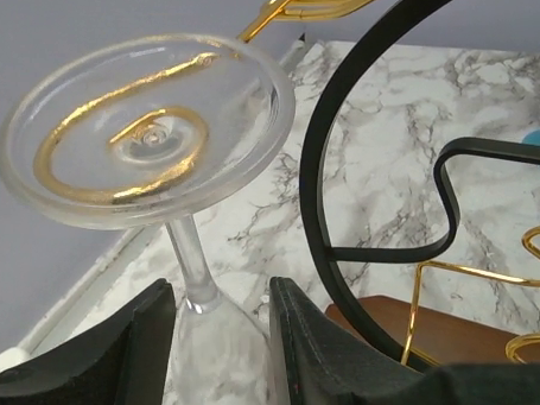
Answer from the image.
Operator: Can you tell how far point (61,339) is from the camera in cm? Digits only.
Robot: 38.8
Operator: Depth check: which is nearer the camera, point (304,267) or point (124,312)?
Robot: point (124,312)
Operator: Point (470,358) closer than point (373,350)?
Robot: Nope.
